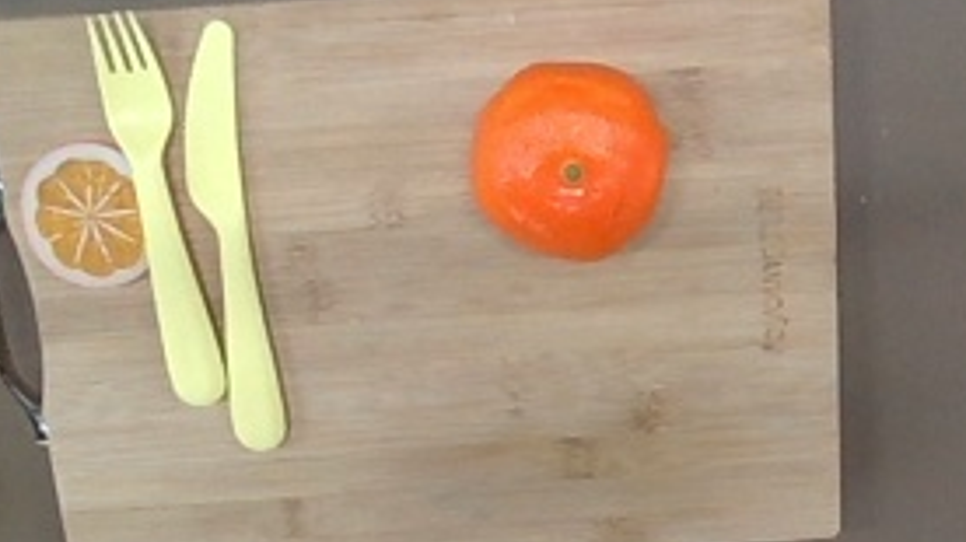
Q1. After rotating the picture half a turn, is the yellow knife @ x=211, y=113 on the left or right of the orange @ x=568, y=148?
A1. right

Q2. Which way, left or right, should the view swing so the shot moves off the yellow knife @ x=211, y=113 and onto the orange @ x=568, y=148?
A2. right

